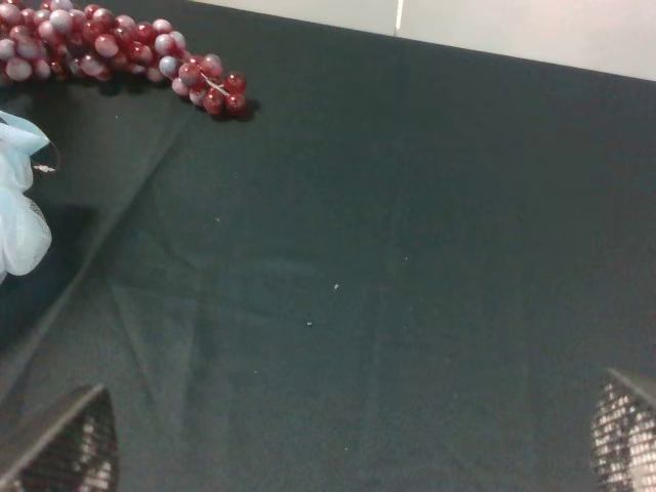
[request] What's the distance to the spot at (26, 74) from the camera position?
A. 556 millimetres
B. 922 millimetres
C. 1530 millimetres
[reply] A. 556 millimetres
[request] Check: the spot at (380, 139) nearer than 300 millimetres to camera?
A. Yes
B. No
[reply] B. No
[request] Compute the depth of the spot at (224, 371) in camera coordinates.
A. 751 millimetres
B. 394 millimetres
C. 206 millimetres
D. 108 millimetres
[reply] B. 394 millimetres
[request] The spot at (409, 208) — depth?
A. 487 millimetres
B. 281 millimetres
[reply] A. 487 millimetres
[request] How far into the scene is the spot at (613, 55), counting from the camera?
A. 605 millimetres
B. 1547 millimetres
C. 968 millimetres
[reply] A. 605 millimetres
